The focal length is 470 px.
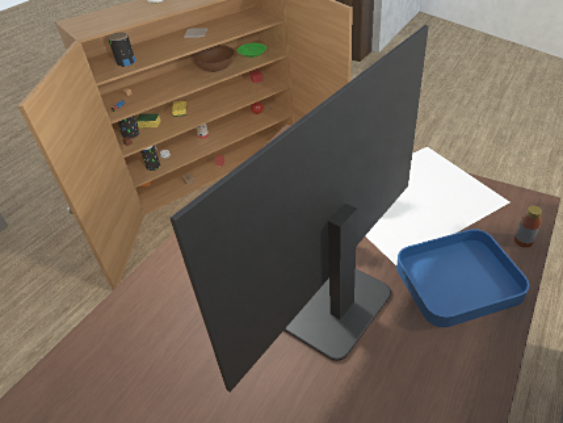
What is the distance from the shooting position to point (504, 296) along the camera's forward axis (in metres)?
0.987

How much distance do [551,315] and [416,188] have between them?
32.80 inches

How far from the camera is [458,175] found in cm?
129.9

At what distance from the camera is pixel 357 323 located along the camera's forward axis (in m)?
0.964

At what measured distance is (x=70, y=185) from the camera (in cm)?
158.5

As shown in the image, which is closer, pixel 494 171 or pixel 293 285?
pixel 293 285

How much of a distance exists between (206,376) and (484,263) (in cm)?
65.5

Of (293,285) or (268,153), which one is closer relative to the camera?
(268,153)

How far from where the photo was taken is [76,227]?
7.249 ft

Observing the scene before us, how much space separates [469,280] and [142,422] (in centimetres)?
72.0

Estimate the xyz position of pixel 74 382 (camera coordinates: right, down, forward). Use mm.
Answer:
(-396, 329, 940)

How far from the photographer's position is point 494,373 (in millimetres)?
867

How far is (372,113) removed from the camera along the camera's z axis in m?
0.788

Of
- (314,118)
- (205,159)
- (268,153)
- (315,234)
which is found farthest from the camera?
(205,159)

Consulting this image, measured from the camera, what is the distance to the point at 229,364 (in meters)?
0.722

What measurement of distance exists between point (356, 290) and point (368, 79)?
483 millimetres

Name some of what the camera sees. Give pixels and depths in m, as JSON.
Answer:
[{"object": "tray", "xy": [461, 277], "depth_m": 1.033}, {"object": "monitor", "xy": [305, 221], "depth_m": 0.742}, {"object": "bottle", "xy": [528, 227], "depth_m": 1.045}]

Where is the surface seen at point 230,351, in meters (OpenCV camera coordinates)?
(-0.074, 0.207, 0.709)
